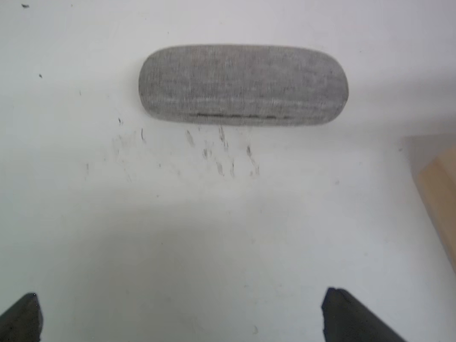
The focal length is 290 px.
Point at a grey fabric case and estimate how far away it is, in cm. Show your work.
Pixel: (243, 83)
Edges: (138, 83), (348, 87)
Size in pixels = sqrt((348 - 138)**2 + (87 - 83)**2) = 210 px
Actual size ~ 15.7 cm
Distance from the camera = focal length * actual size / size in pixels = 290 * 15.7 / 210 = 21.7 cm
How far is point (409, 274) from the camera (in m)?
0.17
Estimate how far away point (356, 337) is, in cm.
8.0
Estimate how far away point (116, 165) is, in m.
0.22
